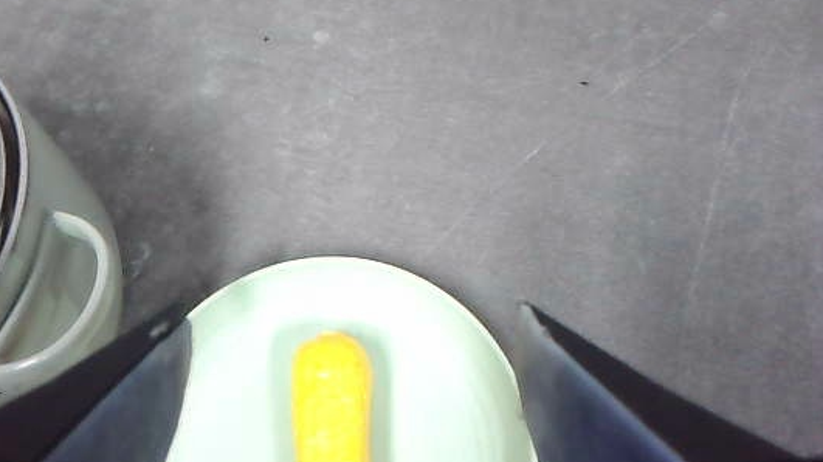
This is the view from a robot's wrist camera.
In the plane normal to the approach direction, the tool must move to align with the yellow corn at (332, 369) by 1.0 centimetres to the left and 13.1 centimetres down.
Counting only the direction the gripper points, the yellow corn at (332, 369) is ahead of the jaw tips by 16.4 centimetres.
